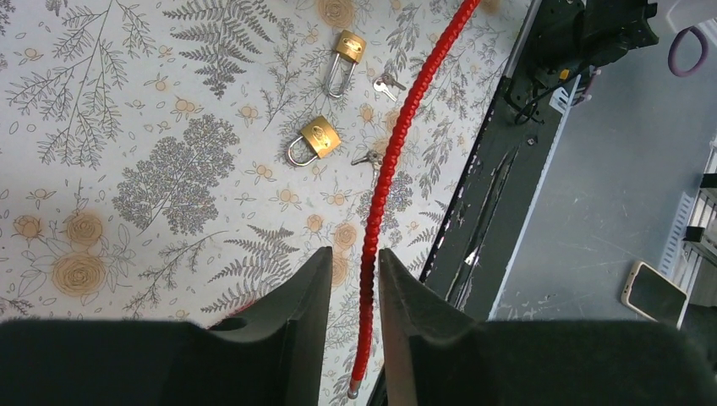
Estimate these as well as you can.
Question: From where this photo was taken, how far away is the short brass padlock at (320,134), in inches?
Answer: 15.4

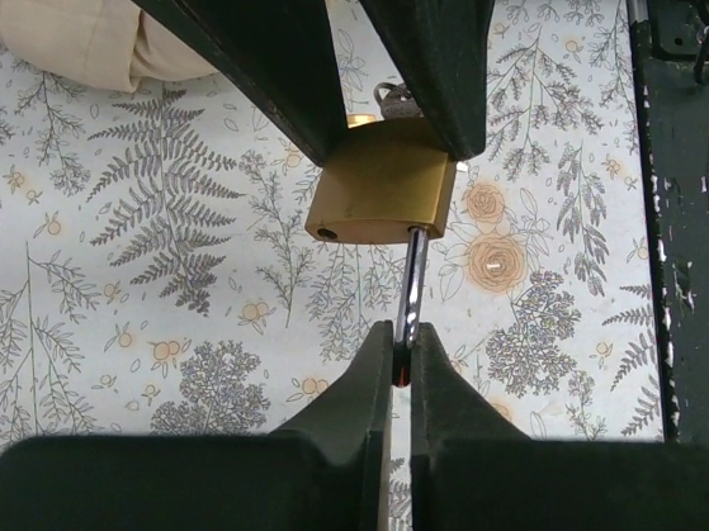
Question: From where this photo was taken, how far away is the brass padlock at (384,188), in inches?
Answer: 5.2

